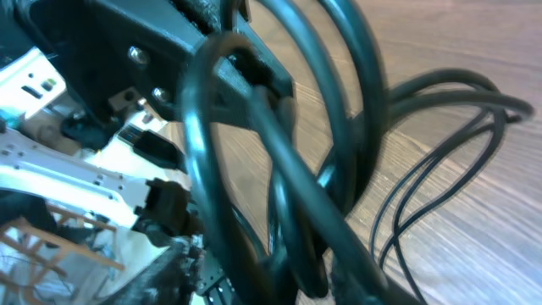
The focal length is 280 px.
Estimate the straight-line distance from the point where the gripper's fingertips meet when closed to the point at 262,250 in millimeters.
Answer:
389

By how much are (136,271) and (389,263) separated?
1.824m

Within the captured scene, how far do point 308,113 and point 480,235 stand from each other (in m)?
0.388

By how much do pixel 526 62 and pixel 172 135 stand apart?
85.0 cm

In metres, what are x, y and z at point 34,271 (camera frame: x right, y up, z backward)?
(-1.498, -0.770, -1.741)

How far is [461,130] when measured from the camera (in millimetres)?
420

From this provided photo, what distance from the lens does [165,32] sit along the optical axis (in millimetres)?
92

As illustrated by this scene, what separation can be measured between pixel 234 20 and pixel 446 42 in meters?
0.621

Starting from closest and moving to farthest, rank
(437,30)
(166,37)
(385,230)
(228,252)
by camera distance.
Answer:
(228,252), (166,37), (385,230), (437,30)

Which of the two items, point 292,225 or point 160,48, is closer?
point 292,225

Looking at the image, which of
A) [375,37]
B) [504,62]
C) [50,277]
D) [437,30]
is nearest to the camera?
[504,62]

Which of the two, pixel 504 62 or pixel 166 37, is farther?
pixel 504 62

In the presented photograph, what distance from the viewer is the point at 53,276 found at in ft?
6.124

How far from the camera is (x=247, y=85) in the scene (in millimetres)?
89

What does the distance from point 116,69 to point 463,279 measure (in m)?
0.394

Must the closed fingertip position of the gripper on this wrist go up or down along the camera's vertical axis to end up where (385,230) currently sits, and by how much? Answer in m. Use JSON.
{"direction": "down", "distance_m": 0.078}

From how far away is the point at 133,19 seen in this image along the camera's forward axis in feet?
0.308

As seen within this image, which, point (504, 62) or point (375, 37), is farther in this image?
point (375, 37)

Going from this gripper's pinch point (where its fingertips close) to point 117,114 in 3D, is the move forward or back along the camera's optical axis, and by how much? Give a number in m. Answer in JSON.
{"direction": "forward", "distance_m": 0.049}

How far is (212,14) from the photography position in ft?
0.353

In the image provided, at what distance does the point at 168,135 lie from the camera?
88.3cm

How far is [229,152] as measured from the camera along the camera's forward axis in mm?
674

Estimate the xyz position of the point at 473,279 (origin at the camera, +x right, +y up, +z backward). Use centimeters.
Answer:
(23.2, -14.5, -30.8)

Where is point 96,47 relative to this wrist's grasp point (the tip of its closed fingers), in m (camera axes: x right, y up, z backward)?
(-0.075, 0.080, -0.024)

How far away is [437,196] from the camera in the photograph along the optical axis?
38.1cm

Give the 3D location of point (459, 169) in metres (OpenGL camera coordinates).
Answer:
(0.274, -0.026, -0.391)

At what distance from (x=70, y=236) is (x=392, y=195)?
2088mm
